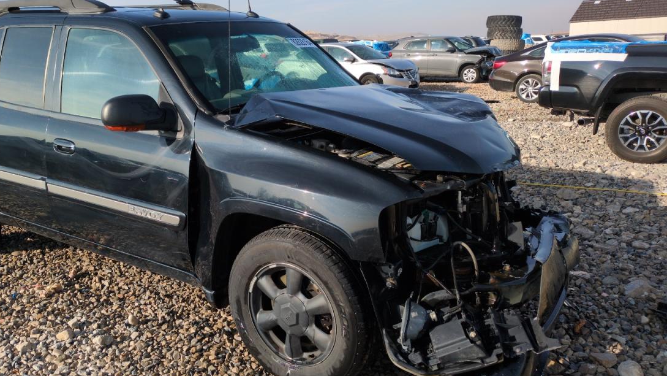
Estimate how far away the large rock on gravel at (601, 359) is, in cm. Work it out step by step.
Endpoints: (590, 357), (617, 357)
True span ≈ 14.6 cm
Apparent span = 617 - 590 = 27 px
Focal length ≈ 580 px
Distance from the camera = focal length · true span / apparent span = 580 · 14.6 / 27 = 313.6 cm
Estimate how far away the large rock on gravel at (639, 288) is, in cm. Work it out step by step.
Endpoints: (624, 288), (652, 288)
True span ≈ 19.4 cm
Apparent span = 652 - 624 = 28 px
Distance from the camera = focal length · true span / apparent span = 580 · 19.4 / 28 = 401.9 cm
